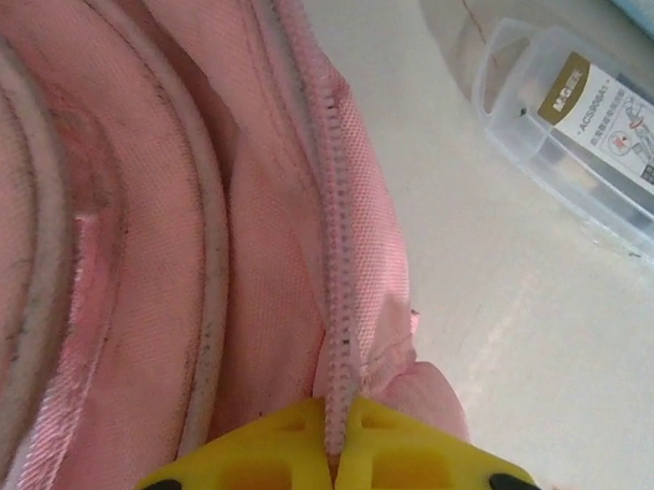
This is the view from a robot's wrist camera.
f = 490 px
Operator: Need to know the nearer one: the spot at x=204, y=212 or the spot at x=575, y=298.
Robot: The spot at x=204, y=212
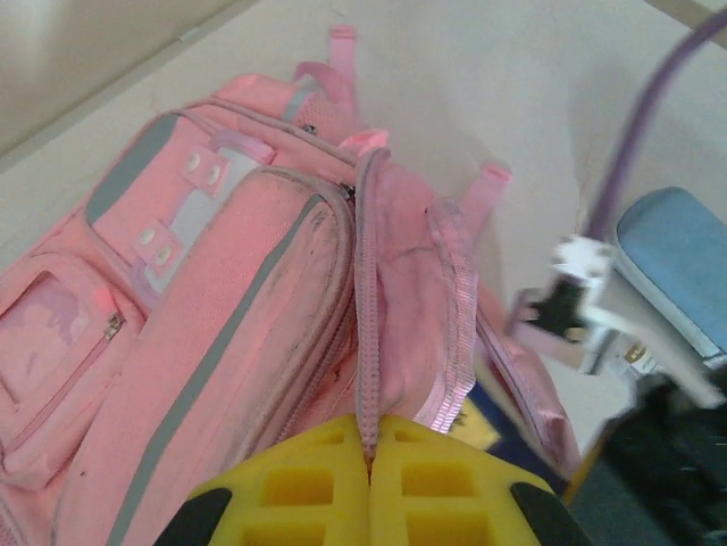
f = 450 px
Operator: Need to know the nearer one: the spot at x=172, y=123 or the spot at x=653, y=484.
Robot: The spot at x=653, y=484
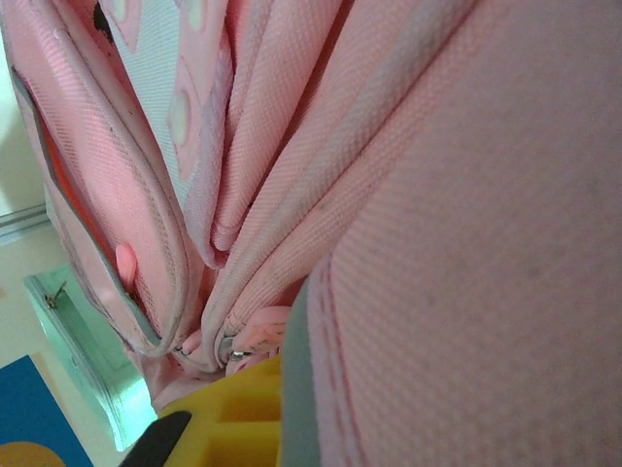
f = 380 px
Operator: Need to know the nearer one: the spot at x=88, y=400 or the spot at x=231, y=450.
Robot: The spot at x=231, y=450
